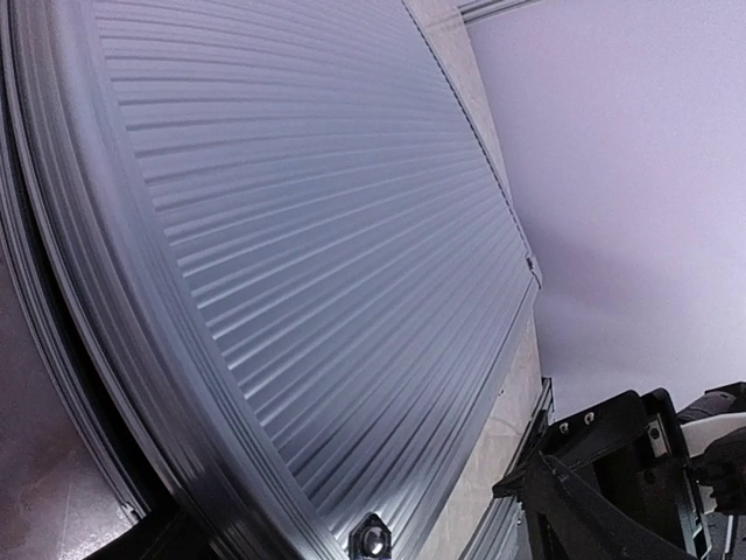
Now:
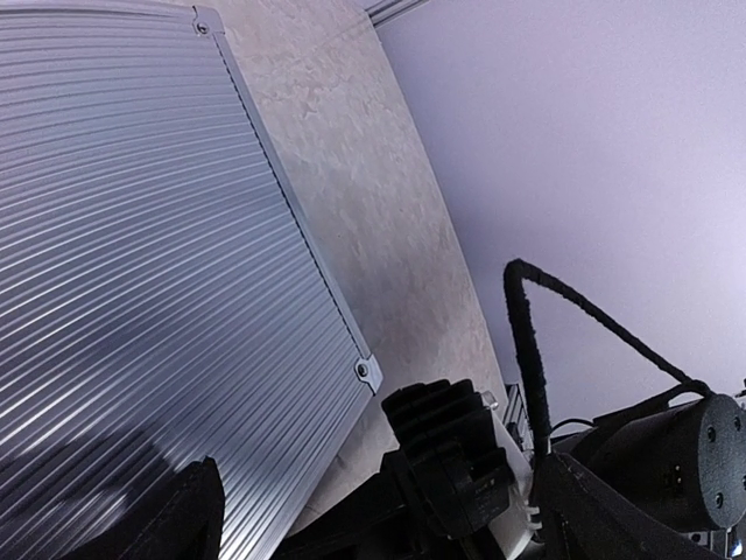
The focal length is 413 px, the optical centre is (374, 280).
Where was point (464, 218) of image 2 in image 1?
[524, 213]
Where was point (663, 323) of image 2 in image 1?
[693, 339]
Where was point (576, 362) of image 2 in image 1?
[608, 364]
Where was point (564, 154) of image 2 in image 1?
[624, 167]
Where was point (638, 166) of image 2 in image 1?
[689, 188]
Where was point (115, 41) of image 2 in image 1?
out of view
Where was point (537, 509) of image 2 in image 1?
on the gripper
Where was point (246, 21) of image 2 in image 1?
out of view
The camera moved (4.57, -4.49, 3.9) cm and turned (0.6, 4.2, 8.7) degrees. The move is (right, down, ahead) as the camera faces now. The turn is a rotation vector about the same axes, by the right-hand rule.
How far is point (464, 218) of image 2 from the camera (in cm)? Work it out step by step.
In image 1: (524, 213)
Lens distortion: too large to triangulate
Depth by eye: about 69.2 cm
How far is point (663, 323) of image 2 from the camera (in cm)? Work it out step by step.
In image 1: (693, 339)
Lens distortion: too large to triangulate
Depth by eye: about 56.9 cm
